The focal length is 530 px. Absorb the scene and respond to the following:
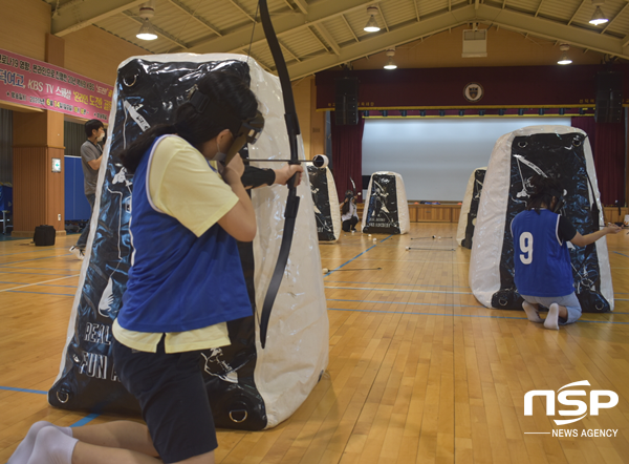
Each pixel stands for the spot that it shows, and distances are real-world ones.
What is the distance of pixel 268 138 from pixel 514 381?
5.14ft

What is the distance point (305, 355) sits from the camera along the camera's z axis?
2.13 meters

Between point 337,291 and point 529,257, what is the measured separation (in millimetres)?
1881

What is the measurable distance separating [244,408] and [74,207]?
10.1m

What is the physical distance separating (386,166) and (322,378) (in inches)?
589

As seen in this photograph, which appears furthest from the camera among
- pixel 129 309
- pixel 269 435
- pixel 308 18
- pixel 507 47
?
pixel 507 47

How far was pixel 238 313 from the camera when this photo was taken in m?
1.22

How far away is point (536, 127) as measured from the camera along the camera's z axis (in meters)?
4.04

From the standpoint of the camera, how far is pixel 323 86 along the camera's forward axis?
15625mm

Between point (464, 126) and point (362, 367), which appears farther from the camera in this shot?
point (464, 126)

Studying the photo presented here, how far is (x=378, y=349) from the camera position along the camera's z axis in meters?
3.02

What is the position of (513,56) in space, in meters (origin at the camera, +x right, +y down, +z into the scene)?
(5.52, -4.88, 14.86)

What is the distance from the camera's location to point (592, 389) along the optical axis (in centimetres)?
233

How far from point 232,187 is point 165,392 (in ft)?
1.63

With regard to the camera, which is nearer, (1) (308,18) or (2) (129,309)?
(2) (129,309)

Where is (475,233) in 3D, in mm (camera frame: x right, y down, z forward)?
(1284, 13, 4266)

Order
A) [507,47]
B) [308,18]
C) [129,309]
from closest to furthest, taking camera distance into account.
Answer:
[129,309]
[308,18]
[507,47]

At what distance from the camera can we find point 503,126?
16094 millimetres

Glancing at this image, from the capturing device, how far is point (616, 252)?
822cm

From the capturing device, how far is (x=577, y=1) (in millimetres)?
11852

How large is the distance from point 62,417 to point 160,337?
1144 mm

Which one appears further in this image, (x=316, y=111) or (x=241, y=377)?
(x=316, y=111)

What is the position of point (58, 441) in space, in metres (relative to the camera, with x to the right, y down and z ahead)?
(-0.62, 0.50, 1.29)
